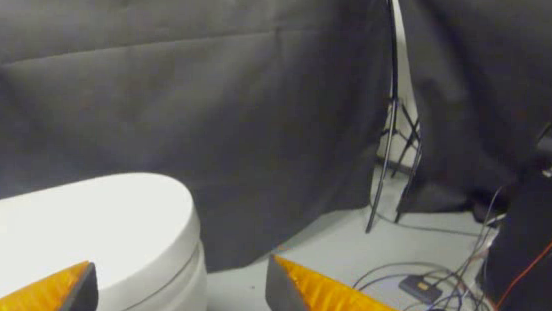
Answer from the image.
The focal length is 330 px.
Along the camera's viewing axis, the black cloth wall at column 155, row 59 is 68.9 cm out.
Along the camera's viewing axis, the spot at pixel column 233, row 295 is 82.0 cm out.
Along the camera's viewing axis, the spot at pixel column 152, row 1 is 64.5 cm out.
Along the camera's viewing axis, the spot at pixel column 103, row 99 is 66.9 cm out.
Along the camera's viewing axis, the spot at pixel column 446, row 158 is 102.1 cm out.
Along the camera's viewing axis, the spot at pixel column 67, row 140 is 66.4 cm out.
